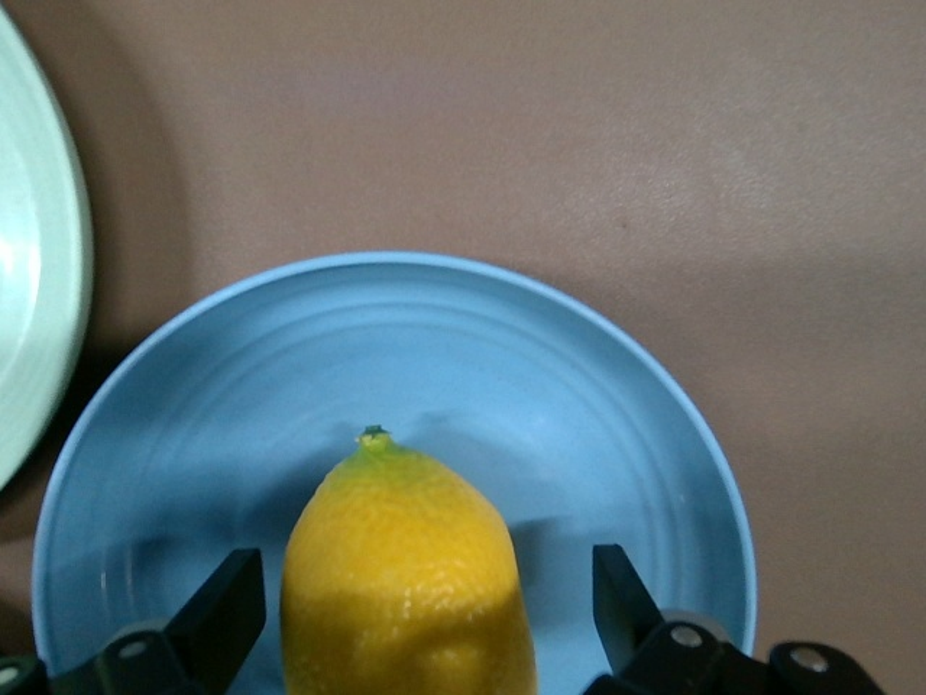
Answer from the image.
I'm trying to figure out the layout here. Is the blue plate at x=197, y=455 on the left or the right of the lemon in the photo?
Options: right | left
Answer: left
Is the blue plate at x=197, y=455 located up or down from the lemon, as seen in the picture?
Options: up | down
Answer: up
